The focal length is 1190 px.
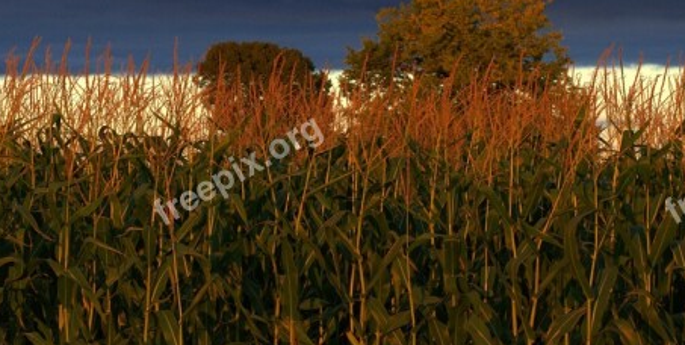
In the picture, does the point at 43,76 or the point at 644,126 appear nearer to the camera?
the point at 644,126

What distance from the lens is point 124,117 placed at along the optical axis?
281 inches

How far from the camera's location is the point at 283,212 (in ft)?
18.6

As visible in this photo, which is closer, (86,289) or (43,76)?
(86,289)

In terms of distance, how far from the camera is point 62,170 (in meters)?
6.51

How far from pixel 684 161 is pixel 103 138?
3050 millimetres

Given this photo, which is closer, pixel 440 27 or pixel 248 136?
pixel 248 136

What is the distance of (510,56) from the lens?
4200cm

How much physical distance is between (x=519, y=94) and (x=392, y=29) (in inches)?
1388

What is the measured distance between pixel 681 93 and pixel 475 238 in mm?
2077

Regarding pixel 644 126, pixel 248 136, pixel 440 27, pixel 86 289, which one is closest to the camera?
pixel 86 289

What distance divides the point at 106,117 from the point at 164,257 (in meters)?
1.98

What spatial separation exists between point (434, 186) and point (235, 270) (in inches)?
42.0

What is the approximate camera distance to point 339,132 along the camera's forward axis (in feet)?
26.4

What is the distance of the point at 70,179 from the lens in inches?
214

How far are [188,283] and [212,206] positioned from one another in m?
0.38

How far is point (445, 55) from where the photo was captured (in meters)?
41.8

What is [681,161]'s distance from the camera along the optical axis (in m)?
6.57

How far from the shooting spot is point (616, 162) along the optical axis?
6076 millimetres

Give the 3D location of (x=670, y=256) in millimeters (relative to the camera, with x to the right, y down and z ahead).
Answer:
(1653, 425, 6080)

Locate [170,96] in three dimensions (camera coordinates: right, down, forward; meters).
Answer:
(-1.09, -0.48, 7.51)

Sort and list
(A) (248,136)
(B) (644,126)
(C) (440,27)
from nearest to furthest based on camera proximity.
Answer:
1. (B) (644,126)
2. (A) (248,136)
3. (C) (440,27)

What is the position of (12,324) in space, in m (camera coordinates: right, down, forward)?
(-1.58, 0.73, 5.61)
